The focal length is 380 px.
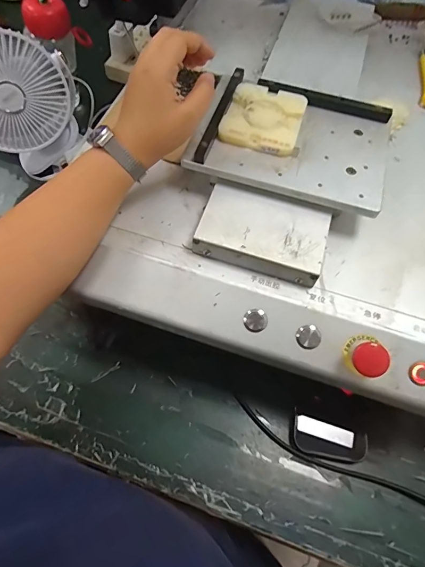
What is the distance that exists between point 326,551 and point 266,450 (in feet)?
0.335

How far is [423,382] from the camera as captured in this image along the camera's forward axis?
340 millimetres

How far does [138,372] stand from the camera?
18.11 inches

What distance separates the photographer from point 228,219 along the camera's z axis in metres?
0.362

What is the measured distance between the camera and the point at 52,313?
485 millimetres

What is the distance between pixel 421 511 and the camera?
412 millimetres

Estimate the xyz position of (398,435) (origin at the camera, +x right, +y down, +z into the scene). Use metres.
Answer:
(0.212, 0.173, 0.452)

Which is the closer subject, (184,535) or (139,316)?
(184,535)

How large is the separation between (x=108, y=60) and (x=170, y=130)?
1.562ft

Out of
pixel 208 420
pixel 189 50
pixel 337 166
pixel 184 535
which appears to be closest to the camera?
pixel 184 535

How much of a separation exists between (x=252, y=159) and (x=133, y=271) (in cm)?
16.3

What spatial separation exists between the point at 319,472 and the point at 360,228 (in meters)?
0.262

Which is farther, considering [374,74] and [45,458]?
[374,74]

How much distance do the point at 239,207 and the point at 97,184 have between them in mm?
135

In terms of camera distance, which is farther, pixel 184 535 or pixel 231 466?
pixel 231 466

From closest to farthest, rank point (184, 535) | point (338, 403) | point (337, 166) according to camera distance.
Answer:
point (184, 535) → point (337, 166) → point (338, 403)

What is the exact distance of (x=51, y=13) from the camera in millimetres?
536

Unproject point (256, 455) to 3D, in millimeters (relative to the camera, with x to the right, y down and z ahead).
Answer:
(48, 187, 424)

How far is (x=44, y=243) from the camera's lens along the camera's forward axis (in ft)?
1.043

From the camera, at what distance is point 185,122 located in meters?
0.332

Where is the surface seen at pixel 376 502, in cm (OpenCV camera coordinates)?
(17.0, 22.7, 41.2)

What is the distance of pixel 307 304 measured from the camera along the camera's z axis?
0.351 meters

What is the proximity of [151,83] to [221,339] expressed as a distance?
23.4 centimetres
